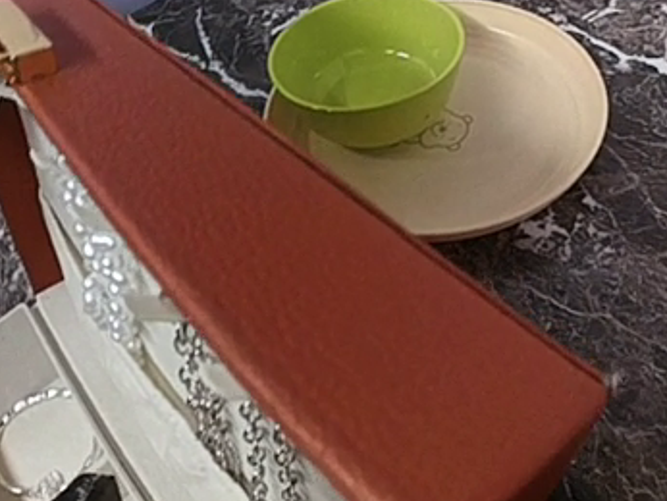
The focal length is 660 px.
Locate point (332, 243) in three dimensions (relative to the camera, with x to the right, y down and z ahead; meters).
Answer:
(0.000, -0.001, 0.079)

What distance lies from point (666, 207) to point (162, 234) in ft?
1.036

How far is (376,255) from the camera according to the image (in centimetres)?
7.8

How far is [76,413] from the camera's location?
0.310m

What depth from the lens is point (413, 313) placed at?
0.234ft

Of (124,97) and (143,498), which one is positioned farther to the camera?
(143,498)

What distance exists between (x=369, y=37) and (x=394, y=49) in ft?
0.058

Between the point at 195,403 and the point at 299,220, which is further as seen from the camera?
the point at 195,403

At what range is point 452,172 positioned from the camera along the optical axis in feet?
1.173

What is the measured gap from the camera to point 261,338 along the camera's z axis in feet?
0.225

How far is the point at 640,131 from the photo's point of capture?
357 millimetres

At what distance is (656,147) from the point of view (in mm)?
348

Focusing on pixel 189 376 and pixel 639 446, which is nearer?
pixel 189 376

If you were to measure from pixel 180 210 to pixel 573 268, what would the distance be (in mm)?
271

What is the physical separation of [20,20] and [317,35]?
0.298 meters

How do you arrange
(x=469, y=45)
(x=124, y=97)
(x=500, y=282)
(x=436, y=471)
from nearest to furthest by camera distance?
(x=436, y=471) → (x=124, y=97) → (x=500, y=282) → (x=469, y=45)

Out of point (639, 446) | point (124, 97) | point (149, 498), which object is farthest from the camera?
point (639, 446)

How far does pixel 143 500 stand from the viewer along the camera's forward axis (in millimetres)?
226

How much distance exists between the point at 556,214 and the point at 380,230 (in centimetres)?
27.8

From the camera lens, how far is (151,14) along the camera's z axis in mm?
535

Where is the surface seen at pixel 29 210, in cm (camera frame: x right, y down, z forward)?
(-12.7, -1.4, 25.6)

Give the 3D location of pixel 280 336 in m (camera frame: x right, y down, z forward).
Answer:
(-0.006, 0.009, 0.069)

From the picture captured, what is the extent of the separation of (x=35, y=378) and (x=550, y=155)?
0.980ft
